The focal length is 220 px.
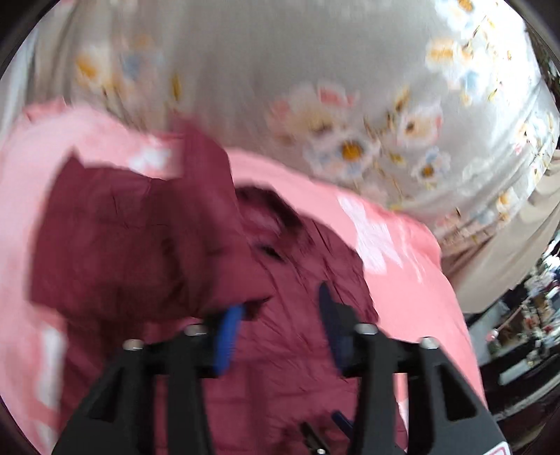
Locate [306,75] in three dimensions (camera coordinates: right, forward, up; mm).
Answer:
(52, 348, 321)

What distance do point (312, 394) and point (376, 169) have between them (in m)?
0.613

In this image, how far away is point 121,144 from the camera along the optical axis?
0.359 m

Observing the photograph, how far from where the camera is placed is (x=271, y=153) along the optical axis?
546mm

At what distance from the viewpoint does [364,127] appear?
471 mm

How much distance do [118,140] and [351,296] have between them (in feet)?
1.962

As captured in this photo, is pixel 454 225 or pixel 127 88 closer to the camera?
pixel 127 88

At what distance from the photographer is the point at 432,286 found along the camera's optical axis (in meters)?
0.617

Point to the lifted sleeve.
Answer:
(140, 228)

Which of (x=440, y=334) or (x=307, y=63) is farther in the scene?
(x=440, y=334)

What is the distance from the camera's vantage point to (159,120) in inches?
16.66

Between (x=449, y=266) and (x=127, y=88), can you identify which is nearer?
(x=127, y=88)

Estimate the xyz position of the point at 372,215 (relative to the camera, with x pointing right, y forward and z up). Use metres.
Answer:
(0.311, 0.693, 0.068)

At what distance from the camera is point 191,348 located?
6.6 cm

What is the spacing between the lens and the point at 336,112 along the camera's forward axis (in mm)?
432

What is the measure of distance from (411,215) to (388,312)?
0.490 metres

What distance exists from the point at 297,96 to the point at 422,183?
539mm

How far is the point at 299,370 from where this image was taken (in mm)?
251
